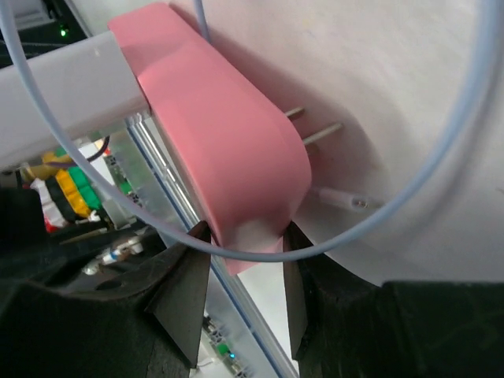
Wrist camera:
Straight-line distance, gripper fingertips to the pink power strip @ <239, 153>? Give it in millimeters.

69

